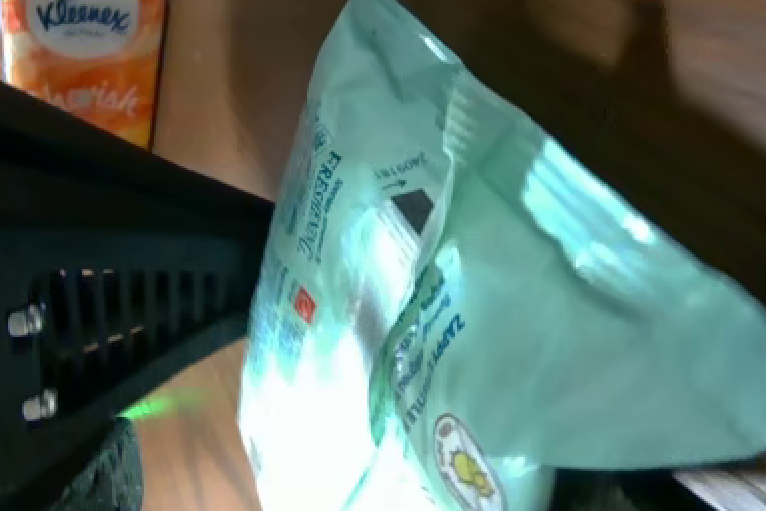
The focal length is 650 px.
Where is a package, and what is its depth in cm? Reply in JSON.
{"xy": [83, 17], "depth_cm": 21.4}
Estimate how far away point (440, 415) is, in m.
0.086
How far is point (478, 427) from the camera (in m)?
0.082
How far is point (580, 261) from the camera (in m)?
0.075
